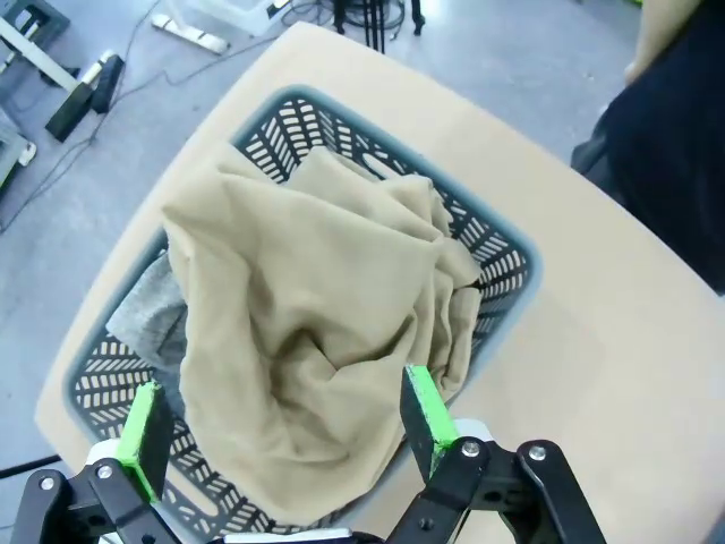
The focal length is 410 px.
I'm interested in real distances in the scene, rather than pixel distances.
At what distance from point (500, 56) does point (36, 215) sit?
2.008 metres

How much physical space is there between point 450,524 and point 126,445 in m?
0.080

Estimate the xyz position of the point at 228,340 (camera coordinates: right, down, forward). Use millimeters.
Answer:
(-64, 28, 189)

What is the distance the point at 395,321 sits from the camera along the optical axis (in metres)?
0.208

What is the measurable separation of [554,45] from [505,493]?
1759mm

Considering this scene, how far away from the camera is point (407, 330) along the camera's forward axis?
0.219 metres

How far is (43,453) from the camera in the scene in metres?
1.224

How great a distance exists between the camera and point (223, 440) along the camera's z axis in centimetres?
21.1

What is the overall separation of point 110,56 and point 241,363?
6.319 ft

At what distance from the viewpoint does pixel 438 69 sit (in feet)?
4.427

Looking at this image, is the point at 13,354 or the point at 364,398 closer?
the point at 364,398

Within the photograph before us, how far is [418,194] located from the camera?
21.6 centimetres

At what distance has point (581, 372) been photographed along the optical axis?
0.352 metres

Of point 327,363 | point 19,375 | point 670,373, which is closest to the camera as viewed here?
point 327,363

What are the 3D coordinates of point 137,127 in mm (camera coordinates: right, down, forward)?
(-889, -608, 1378)

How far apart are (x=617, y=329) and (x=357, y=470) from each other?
11.70 inches

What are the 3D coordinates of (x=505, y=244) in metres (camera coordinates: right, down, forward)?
(0.094, -0.025, 0.260)

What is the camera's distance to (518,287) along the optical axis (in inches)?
10.10

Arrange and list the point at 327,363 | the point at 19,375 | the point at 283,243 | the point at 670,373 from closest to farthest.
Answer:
the point at 283,243, the point at 327,363, the point at 670,373, the point at 19,375

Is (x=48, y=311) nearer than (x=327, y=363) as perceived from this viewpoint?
No

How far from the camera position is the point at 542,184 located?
1.241 ft

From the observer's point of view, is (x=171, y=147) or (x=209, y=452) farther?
(x=171, y=147)

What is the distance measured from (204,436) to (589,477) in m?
0.358
